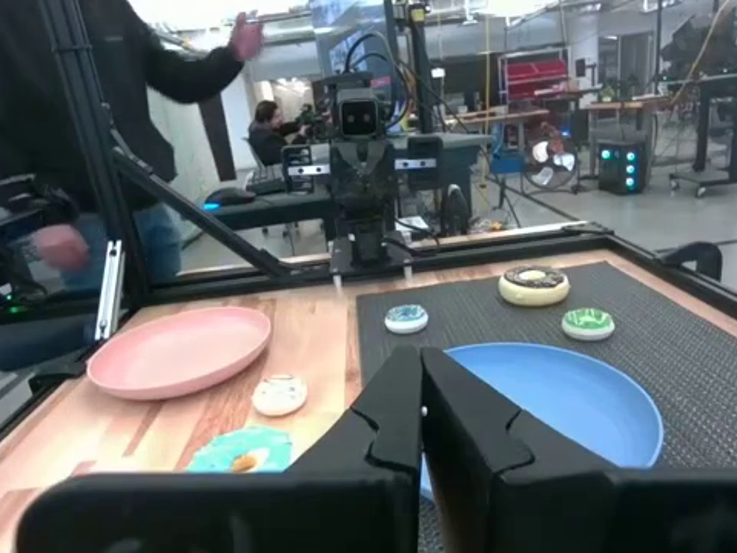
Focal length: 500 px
Estimate the camera's range to point column 355, row 139. Approximately 58.0 centimetres.
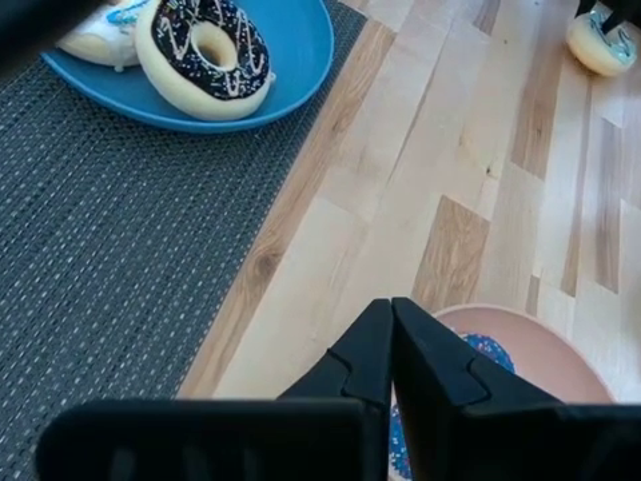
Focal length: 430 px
Estimate the camera's range to point column 446, row 39. Approximately 41.5 centimetres.
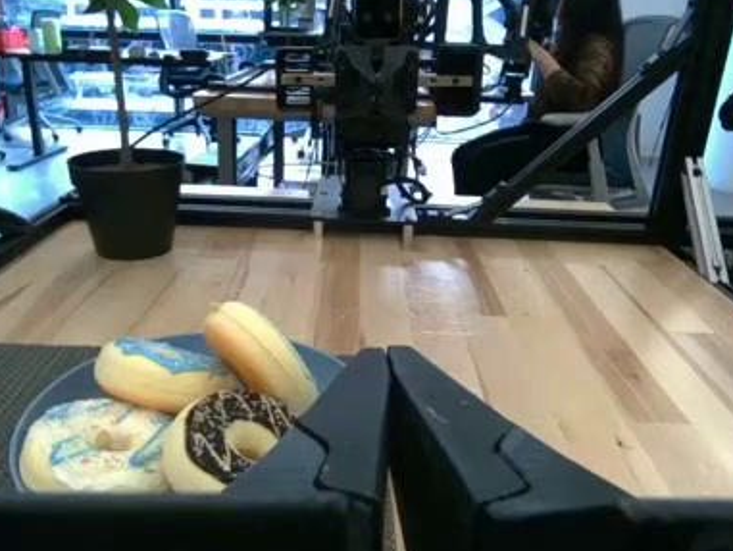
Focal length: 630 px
Estimate the camera's range to point column 566, row 313. Approximately 57.6 centimetres.
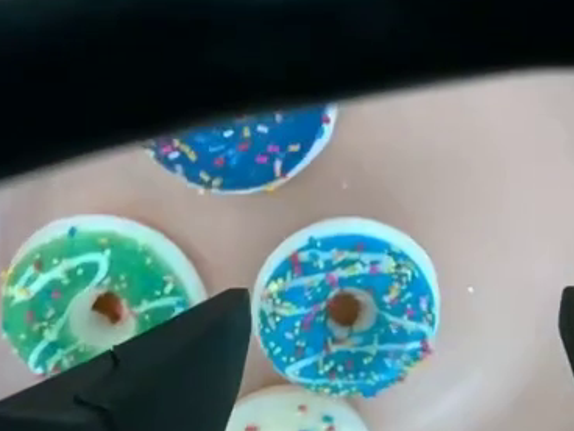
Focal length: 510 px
Estimate the camera's range to point column 432, row 100. Approximately 12.6 centimetres.
